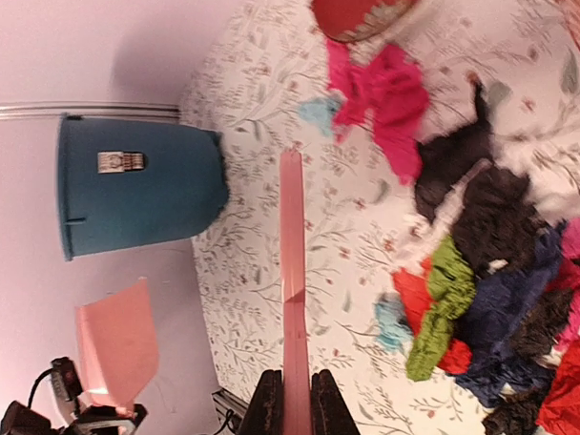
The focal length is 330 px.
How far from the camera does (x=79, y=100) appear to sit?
0.64 meters

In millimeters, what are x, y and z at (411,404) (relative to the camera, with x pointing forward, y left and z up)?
(262, -116, -180)

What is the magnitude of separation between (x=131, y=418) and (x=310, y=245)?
0.30m

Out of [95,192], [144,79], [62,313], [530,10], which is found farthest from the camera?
[144,79]

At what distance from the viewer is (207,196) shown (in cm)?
51.1

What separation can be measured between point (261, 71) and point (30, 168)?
0.57 m

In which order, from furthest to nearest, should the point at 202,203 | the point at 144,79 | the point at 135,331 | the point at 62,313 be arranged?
1. the point at 144,79
2. the point at 62,313
3. the point at 202,203
4. the point at 135,331

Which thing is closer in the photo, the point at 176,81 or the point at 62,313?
the point at 62,313

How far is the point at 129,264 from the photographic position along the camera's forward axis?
68.2 centimetres

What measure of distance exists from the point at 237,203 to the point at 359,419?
14.25 inches

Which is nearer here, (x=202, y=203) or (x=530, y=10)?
(x=530, y=10)

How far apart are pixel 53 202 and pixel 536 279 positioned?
2.669 ft

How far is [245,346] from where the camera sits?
535mm

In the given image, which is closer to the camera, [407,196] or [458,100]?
[458,100]

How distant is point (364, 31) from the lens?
0.867 feet

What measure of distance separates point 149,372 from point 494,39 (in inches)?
18.20

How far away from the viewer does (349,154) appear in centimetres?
31.3

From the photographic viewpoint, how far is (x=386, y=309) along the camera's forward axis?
282 millimetres

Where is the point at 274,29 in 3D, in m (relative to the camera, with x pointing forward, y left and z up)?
(0.402, 0.022, 0.262)

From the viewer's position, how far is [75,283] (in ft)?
1.97

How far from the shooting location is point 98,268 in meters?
0.64

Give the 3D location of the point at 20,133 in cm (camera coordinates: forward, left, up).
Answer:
(56.1, 62.9, 19.6)

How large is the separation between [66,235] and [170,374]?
46.6cm
